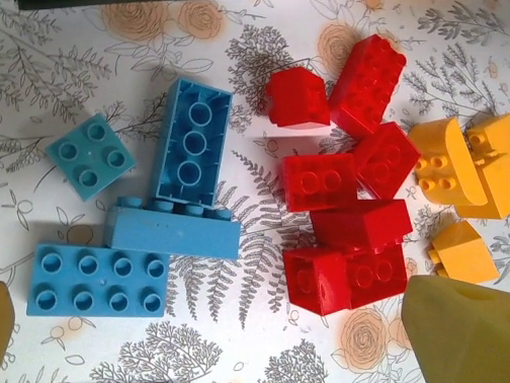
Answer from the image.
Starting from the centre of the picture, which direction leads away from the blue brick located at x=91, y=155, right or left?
right
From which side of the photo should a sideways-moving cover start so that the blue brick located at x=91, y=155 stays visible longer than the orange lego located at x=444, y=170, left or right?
right
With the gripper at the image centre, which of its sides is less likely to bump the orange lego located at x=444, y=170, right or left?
left
